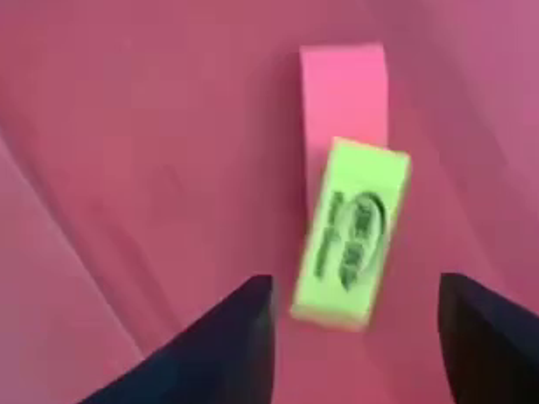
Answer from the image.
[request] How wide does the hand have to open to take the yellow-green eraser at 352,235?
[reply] About 2.1 centimetres across.
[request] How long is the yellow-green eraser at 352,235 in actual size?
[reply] It comes to about 4.8 centimetres.
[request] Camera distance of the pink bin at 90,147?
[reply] I'd say 15.3 centimetres.
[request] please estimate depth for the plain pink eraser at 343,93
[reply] 14.6 centimetres or so.
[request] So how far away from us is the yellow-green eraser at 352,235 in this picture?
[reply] I'd say 14.1 centimetres.
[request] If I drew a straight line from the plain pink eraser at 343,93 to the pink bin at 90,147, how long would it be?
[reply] I'd say 6.9 centimetres.
